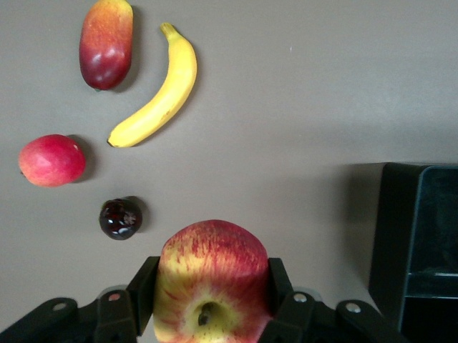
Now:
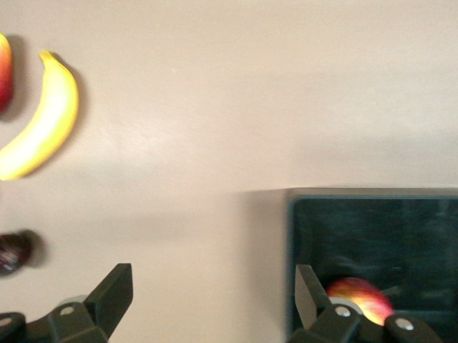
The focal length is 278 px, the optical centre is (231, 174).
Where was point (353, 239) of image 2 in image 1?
[438, 208]
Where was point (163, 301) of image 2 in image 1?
hidden
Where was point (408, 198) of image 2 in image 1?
out of view
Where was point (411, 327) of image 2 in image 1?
on the gripper
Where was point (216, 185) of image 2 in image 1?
[320, 158]
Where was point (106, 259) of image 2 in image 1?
hidden
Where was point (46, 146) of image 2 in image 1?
[167, 116]
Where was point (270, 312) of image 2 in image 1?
[358, 272]
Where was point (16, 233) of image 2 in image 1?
[123, 199]
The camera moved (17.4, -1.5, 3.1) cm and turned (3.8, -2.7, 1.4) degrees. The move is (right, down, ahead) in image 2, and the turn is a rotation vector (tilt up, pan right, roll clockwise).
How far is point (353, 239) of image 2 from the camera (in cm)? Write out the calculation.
Same point in image 1: (438, 208)
Lens distortion: small
With the camera's turn undone = (438, 208) rotated by (-3.8, 2.7, -1.4) degrees = (462, 223)
Disparity in x = 462 - 353 = 109 px
Pixels from centre = 462 - 231 = 231 px
Depth = (focal length * move right - pixels from centre * move ahead) / disparity = (278 * 17.4 - 231 * 3.1) / 109 = (4837.2 - 716.1) / 109 = 4121.1 / 109 = 37.8 cm
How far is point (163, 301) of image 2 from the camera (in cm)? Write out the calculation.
Same point in image 1: hidden, so can't triangulate
Depth ≈ 40.8 cm
